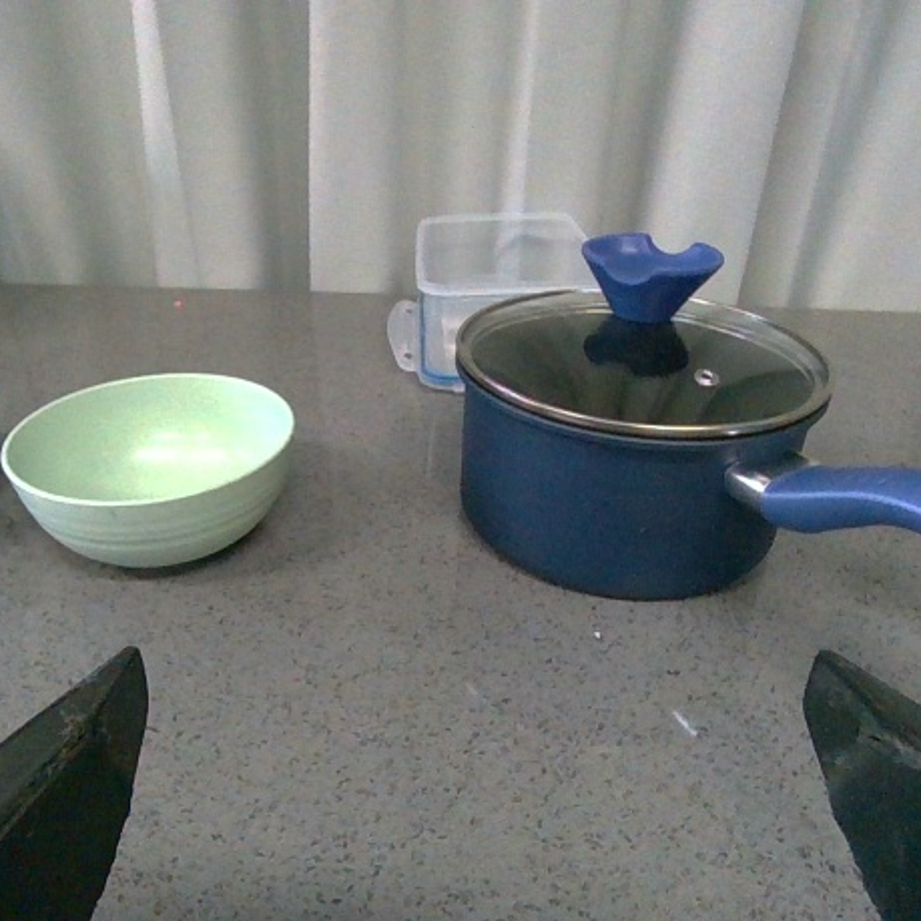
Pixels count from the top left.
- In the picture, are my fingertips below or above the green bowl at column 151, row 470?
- Below
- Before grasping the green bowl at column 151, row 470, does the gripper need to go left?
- Yes
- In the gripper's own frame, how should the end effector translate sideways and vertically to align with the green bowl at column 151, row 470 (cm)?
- 14.0 centimetres to the left; 13.4 centimetres down
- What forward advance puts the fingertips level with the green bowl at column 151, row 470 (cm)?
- 29.8 centimetres
